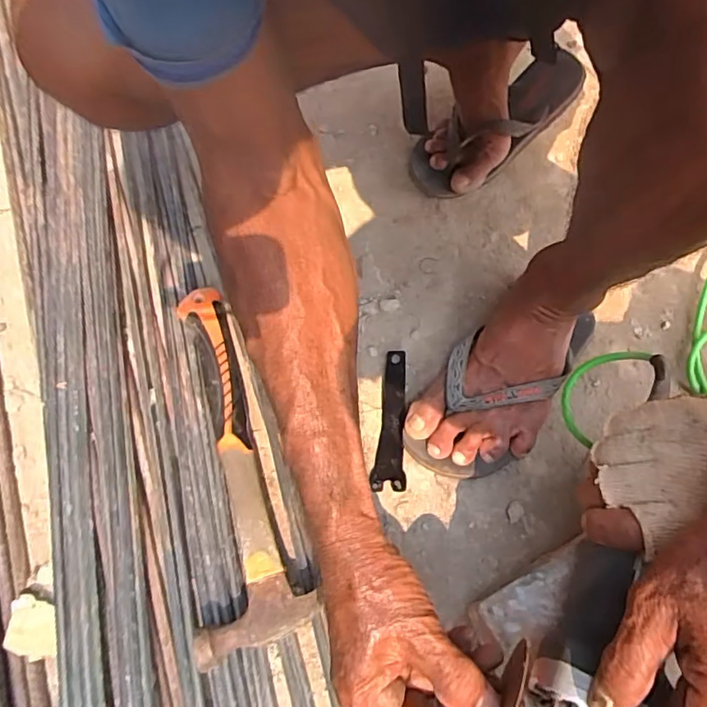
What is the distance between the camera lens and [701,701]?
226 mm

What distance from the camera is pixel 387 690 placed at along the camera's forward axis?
29.5cm

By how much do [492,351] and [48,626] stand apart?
427mm

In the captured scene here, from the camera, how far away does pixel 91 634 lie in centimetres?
43.7

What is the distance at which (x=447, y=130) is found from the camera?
2.104 ft

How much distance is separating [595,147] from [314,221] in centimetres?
17.5

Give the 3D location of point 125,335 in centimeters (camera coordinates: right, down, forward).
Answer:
(-23.0, -1.9, 58.3)

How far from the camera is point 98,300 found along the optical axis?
0.599 metres

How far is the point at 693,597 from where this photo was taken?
24.2 cm

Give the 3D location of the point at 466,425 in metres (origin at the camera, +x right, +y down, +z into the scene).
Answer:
(0.102, 0.064, 0.474)

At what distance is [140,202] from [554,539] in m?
0.607

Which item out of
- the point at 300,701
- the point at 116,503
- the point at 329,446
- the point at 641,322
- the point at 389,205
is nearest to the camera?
the point at 329,446

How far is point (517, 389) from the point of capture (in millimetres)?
463

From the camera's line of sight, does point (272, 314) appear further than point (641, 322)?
No

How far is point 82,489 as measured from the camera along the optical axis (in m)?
0.495

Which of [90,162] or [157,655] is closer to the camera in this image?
[157,655]

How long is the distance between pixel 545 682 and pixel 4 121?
3.044 feet

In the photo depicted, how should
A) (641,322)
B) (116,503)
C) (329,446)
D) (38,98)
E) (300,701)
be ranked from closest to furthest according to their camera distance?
(329,446), (300,701), (116,503), (641,322), (38,98)

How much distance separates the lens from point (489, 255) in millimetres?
599

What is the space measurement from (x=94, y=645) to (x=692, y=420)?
46.0cm

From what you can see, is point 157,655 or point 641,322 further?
point 641,322

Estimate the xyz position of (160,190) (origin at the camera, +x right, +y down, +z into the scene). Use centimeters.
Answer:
(-23.0, -19.7, 68.8)

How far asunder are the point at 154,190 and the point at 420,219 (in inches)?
12.82
